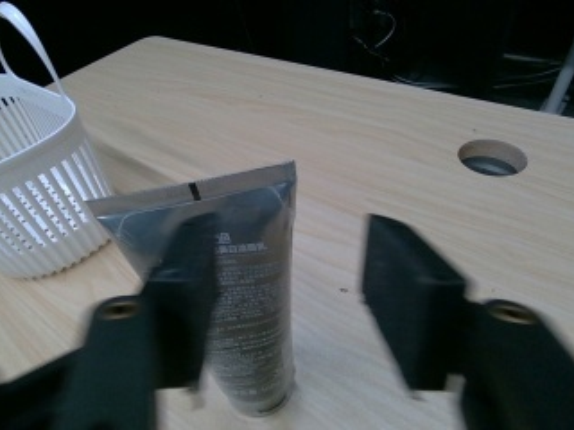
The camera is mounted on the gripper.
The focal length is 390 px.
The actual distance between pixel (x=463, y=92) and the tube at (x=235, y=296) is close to 158.1 cm.
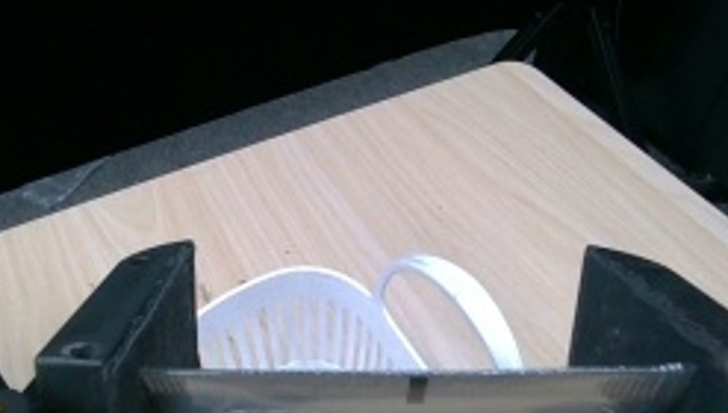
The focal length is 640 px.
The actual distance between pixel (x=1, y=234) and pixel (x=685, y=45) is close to 131.7 cm.
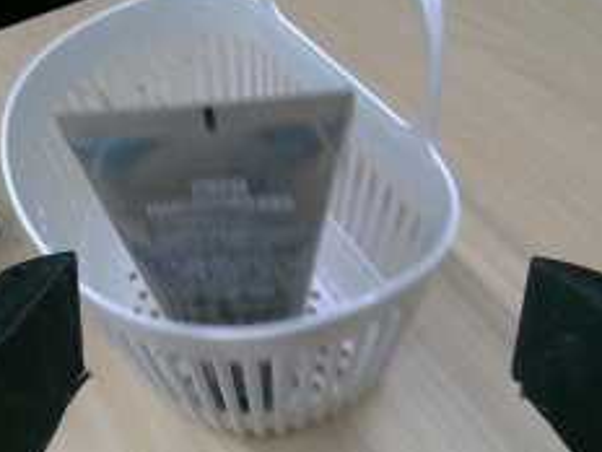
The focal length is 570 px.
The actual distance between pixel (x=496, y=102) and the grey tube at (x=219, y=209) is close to 25.4 cm.
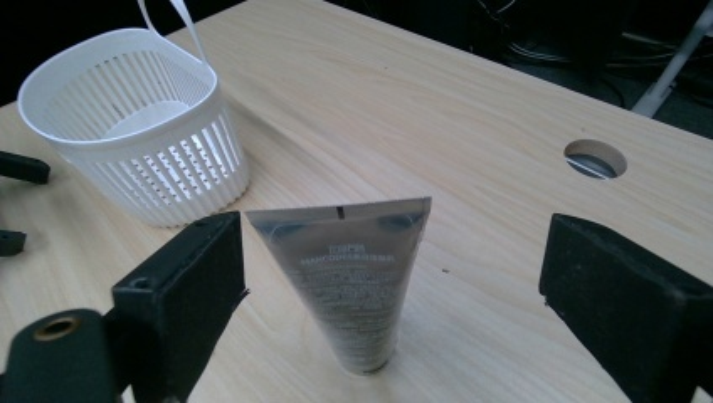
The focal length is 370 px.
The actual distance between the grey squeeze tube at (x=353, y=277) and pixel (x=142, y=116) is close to 32.6 cm.
